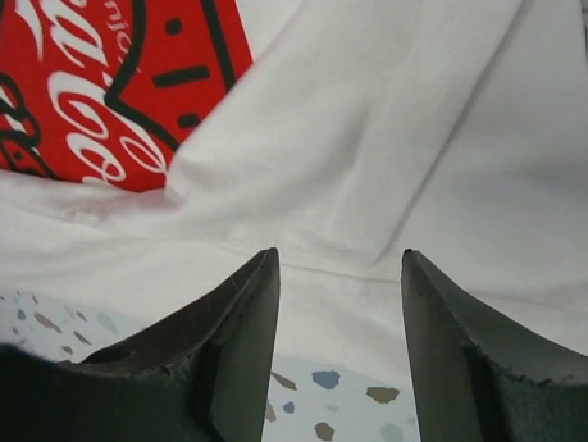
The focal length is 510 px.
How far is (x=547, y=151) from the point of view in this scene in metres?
0.16

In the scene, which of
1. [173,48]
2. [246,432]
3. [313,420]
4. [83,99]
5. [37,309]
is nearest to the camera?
[246,432]

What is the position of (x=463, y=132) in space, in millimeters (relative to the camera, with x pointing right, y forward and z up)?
(60, 173, 31)

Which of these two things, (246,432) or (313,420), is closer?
(246,432)

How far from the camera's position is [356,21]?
17.5 cm

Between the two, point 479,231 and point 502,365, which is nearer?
point 502,365

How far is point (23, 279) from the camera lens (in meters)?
0.40

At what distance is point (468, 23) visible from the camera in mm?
156

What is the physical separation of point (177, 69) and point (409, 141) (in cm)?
10.9

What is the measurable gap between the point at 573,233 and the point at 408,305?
0.08 metres

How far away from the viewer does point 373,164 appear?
0.20 meters

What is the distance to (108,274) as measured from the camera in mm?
334

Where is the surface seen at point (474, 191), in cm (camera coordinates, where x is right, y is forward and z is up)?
(6.7, 18.0, 1.1)

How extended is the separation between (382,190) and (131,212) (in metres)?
0.13

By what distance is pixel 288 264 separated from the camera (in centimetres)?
24.6

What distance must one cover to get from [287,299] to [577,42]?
173mm

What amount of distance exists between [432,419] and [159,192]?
0.19 m

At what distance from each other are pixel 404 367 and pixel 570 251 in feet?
0.33

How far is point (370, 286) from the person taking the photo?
226 mm

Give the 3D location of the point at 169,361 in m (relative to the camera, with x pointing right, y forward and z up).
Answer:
(-0.016, 0.070, -0.019)

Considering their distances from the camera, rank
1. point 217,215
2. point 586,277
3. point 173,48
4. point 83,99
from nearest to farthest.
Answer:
point 586,277
point 173,48
point 217,215
point 83,99

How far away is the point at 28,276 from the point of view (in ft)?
1.28

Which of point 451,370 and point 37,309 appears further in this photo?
point 37,309
